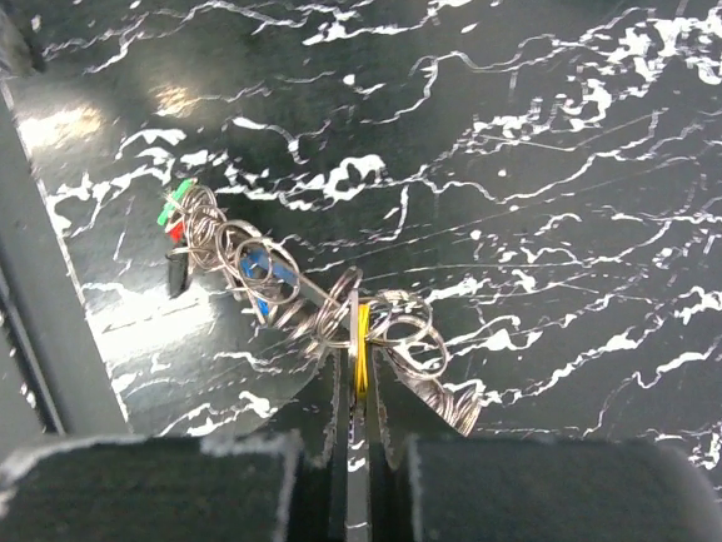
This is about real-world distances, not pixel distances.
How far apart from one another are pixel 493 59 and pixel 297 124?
149 millimetres

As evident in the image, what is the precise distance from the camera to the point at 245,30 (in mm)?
305

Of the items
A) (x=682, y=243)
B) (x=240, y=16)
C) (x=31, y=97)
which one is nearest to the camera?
(x=31, y=97)

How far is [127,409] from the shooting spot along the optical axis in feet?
0.976

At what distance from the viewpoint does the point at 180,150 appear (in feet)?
0.979

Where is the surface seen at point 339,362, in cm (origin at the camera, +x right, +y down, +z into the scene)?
(-0.5, 2.2, 12.0)

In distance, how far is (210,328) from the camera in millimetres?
308

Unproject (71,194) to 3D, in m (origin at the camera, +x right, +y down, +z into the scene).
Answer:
(-0.168, -0.044, 0.285)

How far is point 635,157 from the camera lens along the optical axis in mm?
383

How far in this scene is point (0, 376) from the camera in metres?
0.276

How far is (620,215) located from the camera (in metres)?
0.382

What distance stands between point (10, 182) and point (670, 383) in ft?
1.635

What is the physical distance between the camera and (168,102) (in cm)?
29.5

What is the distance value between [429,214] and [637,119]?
191mm

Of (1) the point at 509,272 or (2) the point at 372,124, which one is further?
(1) the point at 509,272

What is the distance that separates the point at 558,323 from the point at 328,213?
19.6cm

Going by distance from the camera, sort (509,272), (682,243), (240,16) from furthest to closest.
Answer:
(682,243)
(509,272)
(240,16)

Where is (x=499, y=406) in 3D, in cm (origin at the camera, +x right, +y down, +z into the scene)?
(10.4, 10.1, 36.2)

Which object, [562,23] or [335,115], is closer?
[335,115]

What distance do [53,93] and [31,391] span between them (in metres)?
0.173

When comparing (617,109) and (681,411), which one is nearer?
(617,109)

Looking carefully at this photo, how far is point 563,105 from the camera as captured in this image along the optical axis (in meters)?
0.364

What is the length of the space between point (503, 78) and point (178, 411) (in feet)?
1.036
